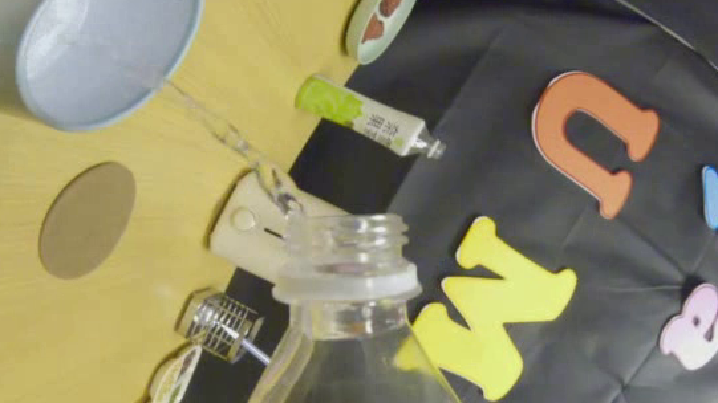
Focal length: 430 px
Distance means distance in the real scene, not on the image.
The spot at (613, 80) to the spot at (530, 74), how far? Tell me briefly. Approximately 8.6 inches.
How far away does the spot at (530, 74) sit from the point where this was shot? Answer in a sentence. The spot at (530, 74) sits about 31.6 inches away.
Where along the depth axis is the spot at (473, 114), counting from the camera? Answer in a sentence. That's 31.5 inches.
